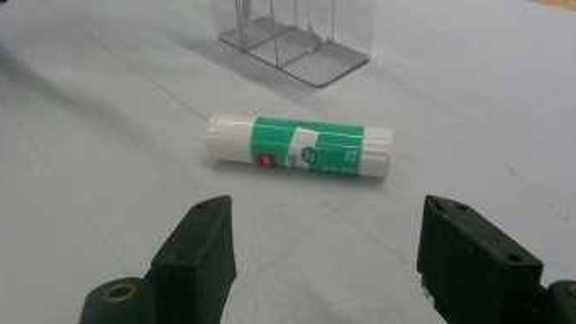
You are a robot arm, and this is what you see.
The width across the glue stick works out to 2.4 centimetres.
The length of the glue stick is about 9.6 centimetres.
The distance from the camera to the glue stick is 18.2 centimetres.
